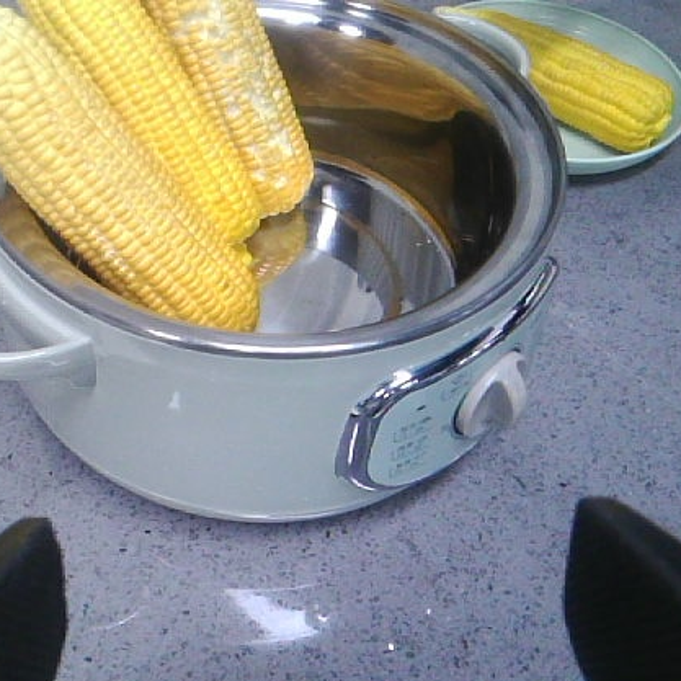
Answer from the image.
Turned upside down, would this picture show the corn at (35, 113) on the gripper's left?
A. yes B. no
B
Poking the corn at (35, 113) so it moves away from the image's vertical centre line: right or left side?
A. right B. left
A
